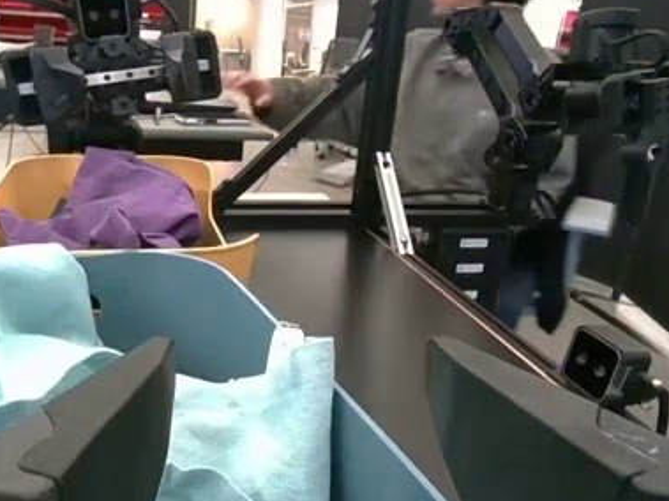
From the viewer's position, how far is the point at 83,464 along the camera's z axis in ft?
0.197

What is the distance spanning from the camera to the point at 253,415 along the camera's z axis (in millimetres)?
222

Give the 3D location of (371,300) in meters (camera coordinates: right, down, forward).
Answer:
(0.036, 0.052, 0.602)

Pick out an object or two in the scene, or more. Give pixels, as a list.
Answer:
- person (456, 87)

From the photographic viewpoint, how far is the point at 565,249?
3.280 ft

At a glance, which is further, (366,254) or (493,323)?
(366,254)

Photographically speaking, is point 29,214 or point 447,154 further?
point 447,154

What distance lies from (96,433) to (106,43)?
0.498 metres

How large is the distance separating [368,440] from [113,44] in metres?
0.434

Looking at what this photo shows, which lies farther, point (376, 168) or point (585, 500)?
point (376, 168)

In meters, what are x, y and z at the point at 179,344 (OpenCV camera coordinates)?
(-0.091, 0.055, 0.323)

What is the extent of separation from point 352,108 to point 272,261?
302mm

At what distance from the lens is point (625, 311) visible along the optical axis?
320.5cm

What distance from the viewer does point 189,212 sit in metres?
0.427

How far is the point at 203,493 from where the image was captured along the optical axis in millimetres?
185

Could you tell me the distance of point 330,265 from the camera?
0.682m

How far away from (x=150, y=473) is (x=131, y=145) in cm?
66.0

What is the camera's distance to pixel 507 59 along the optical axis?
87.0 centimetres
